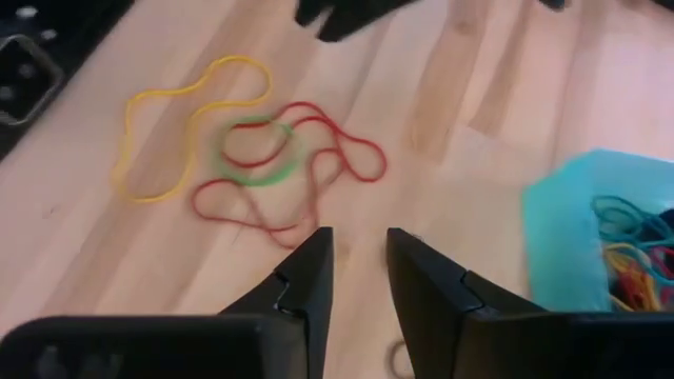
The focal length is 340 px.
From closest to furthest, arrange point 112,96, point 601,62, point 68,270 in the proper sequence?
point 68,270
point 112,96
point 601,62

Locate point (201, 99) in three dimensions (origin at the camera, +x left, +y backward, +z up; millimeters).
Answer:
(98, -253, 65)

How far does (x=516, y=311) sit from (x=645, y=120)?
1.370 ft

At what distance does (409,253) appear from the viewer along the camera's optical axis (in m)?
0.087

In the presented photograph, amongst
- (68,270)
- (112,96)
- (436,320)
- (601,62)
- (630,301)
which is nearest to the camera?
(436,320)

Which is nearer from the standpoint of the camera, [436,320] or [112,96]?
[436,320]

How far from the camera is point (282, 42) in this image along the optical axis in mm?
280

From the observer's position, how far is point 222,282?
22.4 cm

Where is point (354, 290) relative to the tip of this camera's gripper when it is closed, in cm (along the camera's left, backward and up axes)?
(-0.3, -13.2, -5.3)

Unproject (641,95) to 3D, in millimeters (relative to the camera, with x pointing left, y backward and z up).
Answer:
(-324, -358, 98)

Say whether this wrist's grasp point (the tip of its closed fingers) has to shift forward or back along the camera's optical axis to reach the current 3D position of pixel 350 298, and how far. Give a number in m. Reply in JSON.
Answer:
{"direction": "forward", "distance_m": 0.130}

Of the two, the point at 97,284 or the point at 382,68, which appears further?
the point at 382,68

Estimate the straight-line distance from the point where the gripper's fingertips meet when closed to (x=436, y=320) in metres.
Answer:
0.040

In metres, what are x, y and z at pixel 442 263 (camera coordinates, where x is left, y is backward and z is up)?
(-0.025, -0.080, -0.018)

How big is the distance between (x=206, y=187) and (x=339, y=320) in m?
0.129

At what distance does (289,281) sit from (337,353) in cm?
18.3

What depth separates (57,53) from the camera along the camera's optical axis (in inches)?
8.78

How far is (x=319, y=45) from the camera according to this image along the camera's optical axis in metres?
0.287

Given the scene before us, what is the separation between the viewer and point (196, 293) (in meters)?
0.219

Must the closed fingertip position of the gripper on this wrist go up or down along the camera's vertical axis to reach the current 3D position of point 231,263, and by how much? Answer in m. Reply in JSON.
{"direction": "down", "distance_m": 0.032}

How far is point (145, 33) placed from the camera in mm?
256

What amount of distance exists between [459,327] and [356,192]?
0.199 m

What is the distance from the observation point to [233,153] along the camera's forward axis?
24.7 cm

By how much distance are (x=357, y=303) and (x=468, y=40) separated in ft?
0.860

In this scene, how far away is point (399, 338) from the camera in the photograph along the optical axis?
239mm

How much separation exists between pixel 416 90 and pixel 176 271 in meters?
0.234

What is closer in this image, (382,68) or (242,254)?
(242,254)
